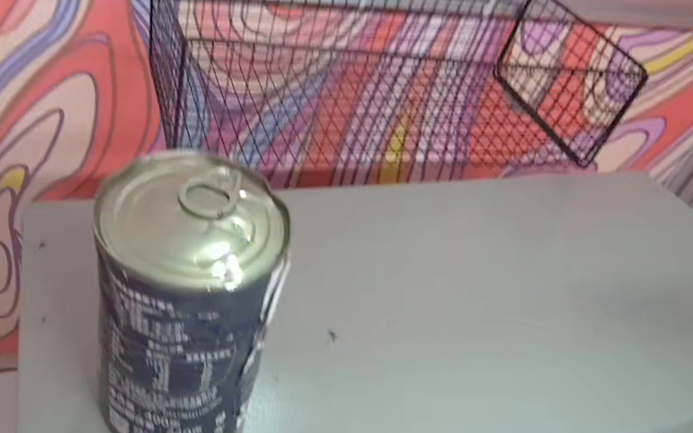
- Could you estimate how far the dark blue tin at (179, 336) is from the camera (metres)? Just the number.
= 0.188
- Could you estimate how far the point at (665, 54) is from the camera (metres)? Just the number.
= 0.763
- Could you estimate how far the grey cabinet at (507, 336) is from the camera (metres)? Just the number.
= 0.363
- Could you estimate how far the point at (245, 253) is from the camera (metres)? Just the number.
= 0.197
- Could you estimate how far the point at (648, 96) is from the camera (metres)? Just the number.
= 0.801
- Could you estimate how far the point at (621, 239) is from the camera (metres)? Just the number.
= 0.479
